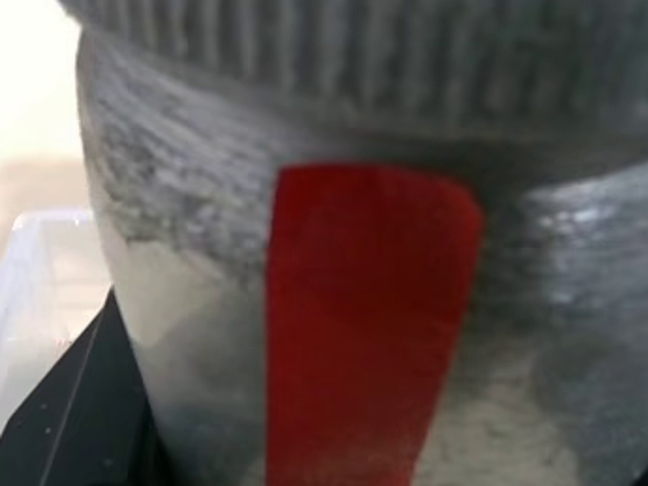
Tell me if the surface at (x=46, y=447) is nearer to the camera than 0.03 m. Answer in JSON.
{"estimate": false}
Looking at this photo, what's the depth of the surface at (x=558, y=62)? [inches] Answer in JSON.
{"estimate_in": 1.8}
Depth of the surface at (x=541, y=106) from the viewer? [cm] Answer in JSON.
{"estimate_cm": 4.8}
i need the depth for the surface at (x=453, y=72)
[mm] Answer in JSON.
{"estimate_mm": 47}
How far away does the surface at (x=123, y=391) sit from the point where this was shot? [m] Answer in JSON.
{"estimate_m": 0.066}
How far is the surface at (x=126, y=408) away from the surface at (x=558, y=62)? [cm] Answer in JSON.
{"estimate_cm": 4.5}
